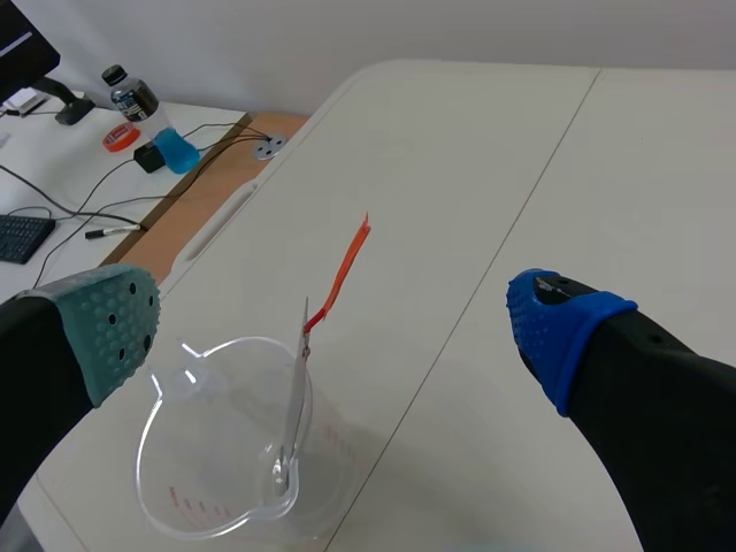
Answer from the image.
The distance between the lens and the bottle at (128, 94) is 0.806 meters.
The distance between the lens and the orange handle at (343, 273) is 0.350 meters.
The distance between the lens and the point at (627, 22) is 0.471 meters.
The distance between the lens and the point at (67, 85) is 1.514 meters.
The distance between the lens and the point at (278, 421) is 0.295 meters.
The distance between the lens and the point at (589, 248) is 0.302 meters.
